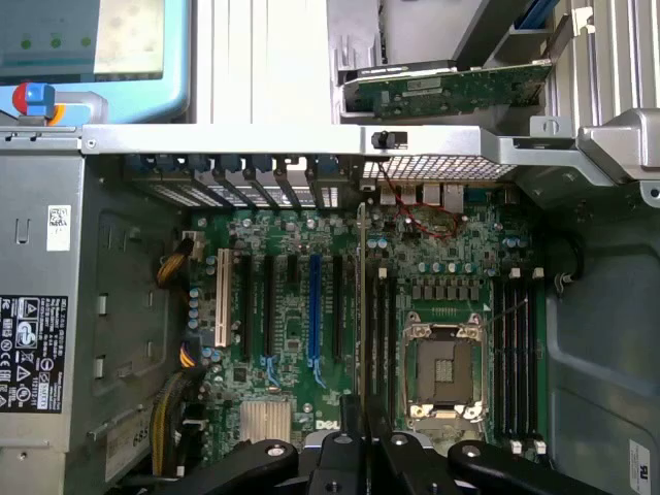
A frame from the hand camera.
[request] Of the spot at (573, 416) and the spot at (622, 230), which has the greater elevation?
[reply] The spot at (622, 230).
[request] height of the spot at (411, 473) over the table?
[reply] 28.9 centimeters.
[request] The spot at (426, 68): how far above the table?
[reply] 8.1 centimeters.
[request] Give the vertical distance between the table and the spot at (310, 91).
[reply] 0.0 centimeters.
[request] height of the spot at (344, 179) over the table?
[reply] 12.0 centimeters.
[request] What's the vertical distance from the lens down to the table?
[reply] 37.6 centimeters.
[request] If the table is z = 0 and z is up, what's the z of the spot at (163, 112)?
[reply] 3.6 centimeters.
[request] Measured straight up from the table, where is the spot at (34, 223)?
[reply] 15.7 centimeters.
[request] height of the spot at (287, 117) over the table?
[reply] 0.0 centimeters.
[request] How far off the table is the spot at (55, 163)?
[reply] 15.9 centimeters.
